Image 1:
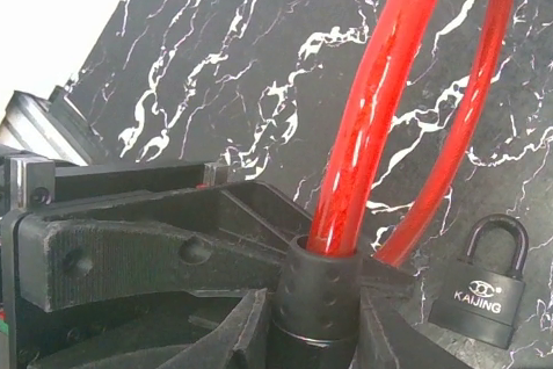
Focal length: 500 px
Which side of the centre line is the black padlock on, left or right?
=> right
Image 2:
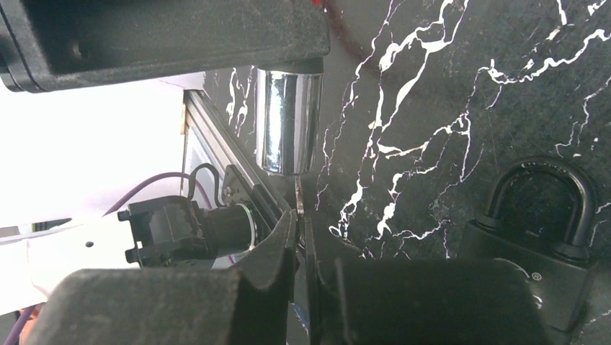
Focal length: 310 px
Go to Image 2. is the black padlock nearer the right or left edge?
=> right
